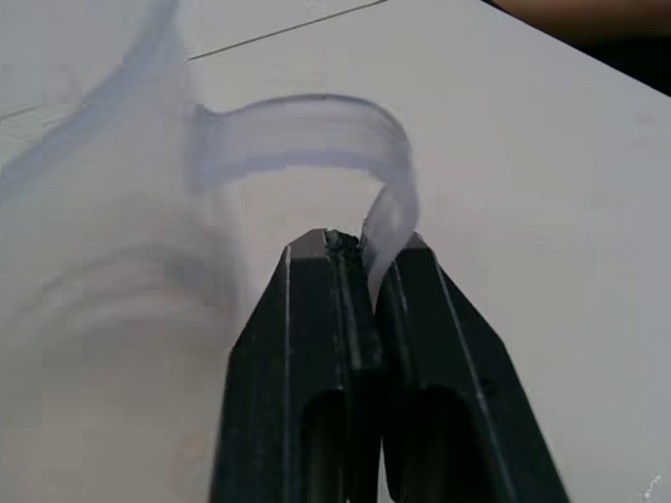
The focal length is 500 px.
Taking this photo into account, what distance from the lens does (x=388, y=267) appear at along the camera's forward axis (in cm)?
7.1

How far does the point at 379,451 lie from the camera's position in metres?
0.068

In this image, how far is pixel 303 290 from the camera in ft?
0.221

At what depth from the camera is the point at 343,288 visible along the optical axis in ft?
0.225

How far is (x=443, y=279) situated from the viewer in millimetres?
69

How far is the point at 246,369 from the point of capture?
6.1 cm
